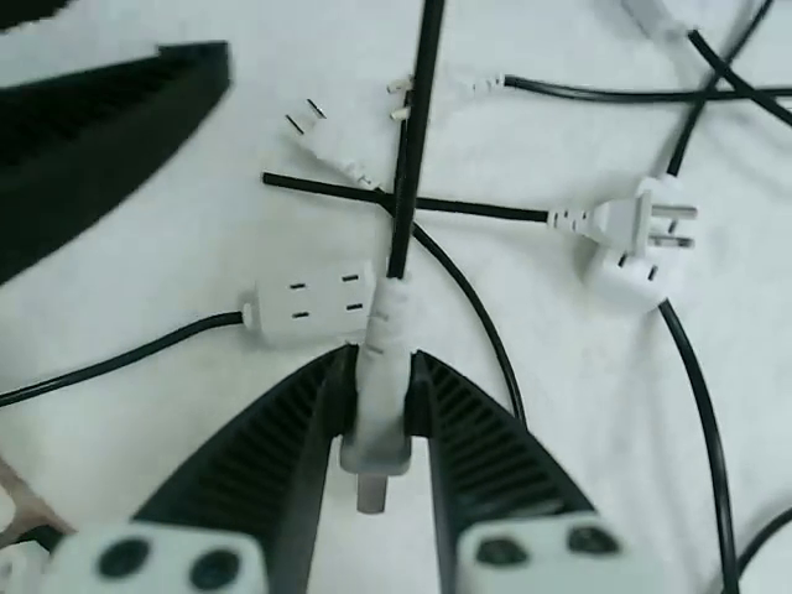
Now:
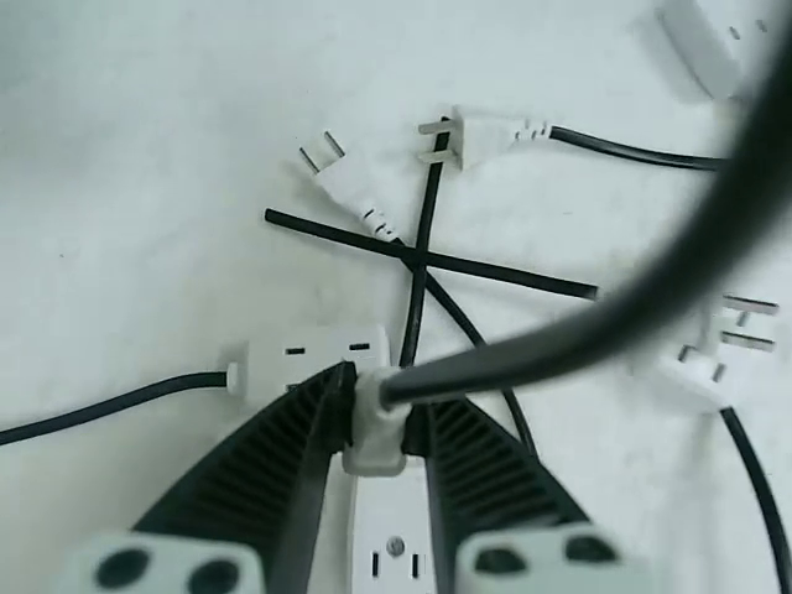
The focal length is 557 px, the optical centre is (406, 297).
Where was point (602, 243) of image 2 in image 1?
[555, 174]
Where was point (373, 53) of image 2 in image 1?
[344, 26]
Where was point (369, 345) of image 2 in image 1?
[358, 276]
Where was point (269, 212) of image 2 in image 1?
[266, 175]
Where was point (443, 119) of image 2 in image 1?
[410, 77]
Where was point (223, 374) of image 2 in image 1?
[240, 313]
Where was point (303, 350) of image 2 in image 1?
[304, 285]
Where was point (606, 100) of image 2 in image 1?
[554, 49]
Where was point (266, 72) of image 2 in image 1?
[252, 51]
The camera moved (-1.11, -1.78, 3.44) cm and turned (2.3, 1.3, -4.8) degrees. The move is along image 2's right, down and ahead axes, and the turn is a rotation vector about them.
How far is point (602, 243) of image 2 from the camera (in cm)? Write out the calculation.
Same point in image 1: (555, 174)
Lens distortion: small
Without the rotation = (555, 174) rotated by (-2.3, -1.3, 4.8) degrees = (549, 210)
Shift in x = 549 - 602 = -53 px
Pixels from centre = 549 - 406 = 143 px
Depth = (focal length · move right - pixels from centre · move ahead) / shift = (557 · (-1.11) - 143 · 3.44) / (-53) = (-618.27 - 491.92) / (-53) = -1110.19 / (-53) = 20.9 cm
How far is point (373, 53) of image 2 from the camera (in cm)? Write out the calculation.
Same point in image 1: (344, 26)
Lens distortion: small
Without the rotation = (344, 26) rotated by (-2.3, -1.3, 4.8) degrees = (354, 48)
Shift in x = 354 - 373 = -19 px
Pixels from centre = 354 - 406 = -52 px
Depth = (focal length · move right - pixels from centre · move ahead) / shift = (557 · (-1.11) - (-52) · 3.44) / (-19) = (-618.27 - (-178.88)) / (-19) = -439.39 / (-19) = 23.1 cm
